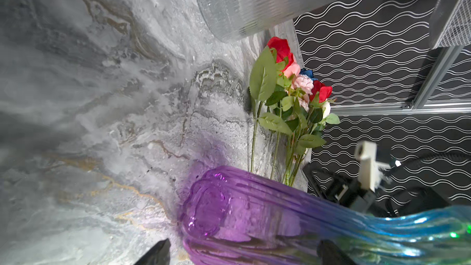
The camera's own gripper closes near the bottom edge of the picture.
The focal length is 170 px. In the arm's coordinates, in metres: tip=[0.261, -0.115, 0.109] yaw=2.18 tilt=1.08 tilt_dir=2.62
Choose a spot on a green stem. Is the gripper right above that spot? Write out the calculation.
Green stem: pixel (255, 125)
Going straight down, the gripper lands at: (136, 206)
Offset right in the picture: about 0.208 m
Offset up in the picture: about 0.068 m
Picture right, in the arm's axes = (cos(yaw), sin(yaw)) = (cos(2.18), sin(2.18)) = (-0.572, 0.820)
Picture up, in the arm's axes = (-sin(yaw), cos(yaw)) = (-0.820, -0.572)
Move = offset right * picture right + offset up * picture up = 0.208 * (-0.572, 0.820) + 0.068 * (-0.820, -0.572) = (-0.175, 0.132) m
Target = tip + move = (0.261, -0.115) + (-0.175, 0.132) = (0.086, 0.017) m
Length of the move = sqrt((-0.175)^2 + 0.132^2) = 0.219 m
Lined up (within 0.02 m)? 0.219 >= 0.02, so no
